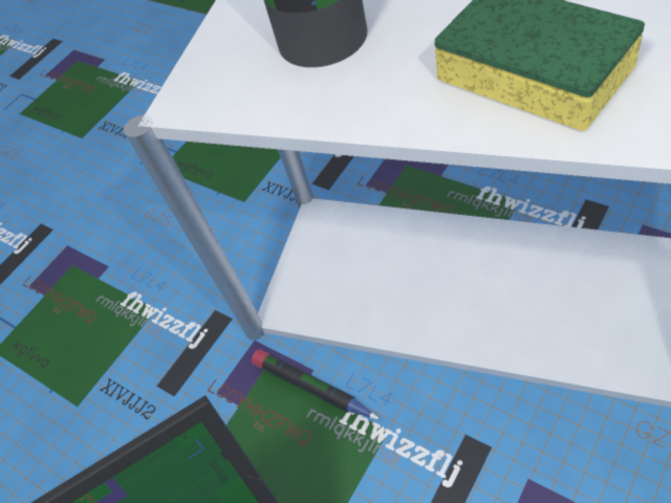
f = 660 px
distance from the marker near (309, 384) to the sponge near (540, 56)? They're about 33.8 cm apart.
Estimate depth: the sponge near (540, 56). Roughly 34.4 cm from the viewpoint.
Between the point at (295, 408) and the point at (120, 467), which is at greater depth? The more distant is the point at (295, 408).
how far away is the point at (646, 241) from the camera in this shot 59.7 cm from the camera.
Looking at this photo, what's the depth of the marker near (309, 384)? It's 57.1 cm away.
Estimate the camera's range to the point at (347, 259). It's about 64.6 cm away.
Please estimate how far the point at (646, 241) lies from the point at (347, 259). The distance is about 27.3 cm.
